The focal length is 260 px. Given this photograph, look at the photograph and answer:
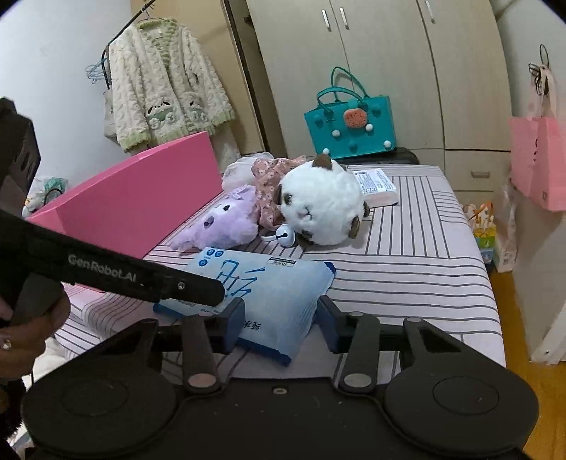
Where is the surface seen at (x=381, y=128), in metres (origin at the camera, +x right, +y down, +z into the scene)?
(0.354, -0.402, 0.797)

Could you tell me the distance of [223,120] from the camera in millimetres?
1113

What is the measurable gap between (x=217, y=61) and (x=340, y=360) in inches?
55.82

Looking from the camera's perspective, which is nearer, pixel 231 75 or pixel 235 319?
pixel 235 319

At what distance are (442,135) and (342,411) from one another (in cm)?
114.2

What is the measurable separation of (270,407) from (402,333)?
5.7cm

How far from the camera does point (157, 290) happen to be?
120 mm

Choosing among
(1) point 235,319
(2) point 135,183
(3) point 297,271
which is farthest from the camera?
(2) point 135,183

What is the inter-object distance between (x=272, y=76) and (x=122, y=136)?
0.667 metres

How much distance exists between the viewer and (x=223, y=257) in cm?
21.7

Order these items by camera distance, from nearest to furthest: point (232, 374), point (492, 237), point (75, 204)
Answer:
point (232, 374), point (75, 204), point (492, 237)

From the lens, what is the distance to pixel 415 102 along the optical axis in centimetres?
82.4

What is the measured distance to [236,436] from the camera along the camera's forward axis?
3.9 centimetres

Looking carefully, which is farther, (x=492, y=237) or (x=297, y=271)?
(x=492, y=237)

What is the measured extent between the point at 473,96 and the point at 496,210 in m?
0.485

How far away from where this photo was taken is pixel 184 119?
1.001 meters

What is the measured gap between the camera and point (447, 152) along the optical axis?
88.0cm

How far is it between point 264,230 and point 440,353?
9.00 inches

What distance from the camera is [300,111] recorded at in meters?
1.017

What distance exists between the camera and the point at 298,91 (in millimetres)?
970

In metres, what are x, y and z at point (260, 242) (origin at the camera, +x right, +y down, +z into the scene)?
(-0.018, -0.002, 0.263)

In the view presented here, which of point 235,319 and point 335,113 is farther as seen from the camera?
point 335,113

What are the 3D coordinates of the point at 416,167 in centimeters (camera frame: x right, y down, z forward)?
(21.8, -12.3, 36.3)
